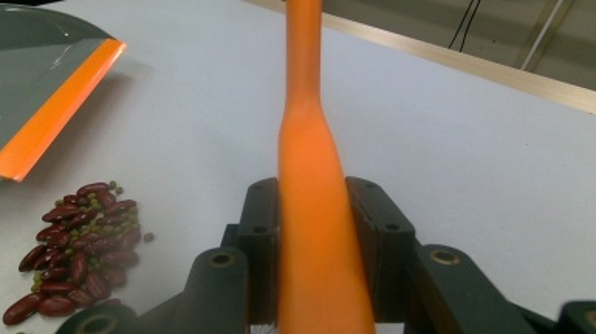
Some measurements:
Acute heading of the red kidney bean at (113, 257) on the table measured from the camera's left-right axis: 7°
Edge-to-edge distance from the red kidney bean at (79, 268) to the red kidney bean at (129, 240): 0.016 m
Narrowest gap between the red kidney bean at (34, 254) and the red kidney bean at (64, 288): 0.015 m
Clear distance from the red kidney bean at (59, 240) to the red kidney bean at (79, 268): 0.009 m
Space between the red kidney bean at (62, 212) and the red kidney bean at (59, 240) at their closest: 0.010 m
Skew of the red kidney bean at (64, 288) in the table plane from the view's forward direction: 81°
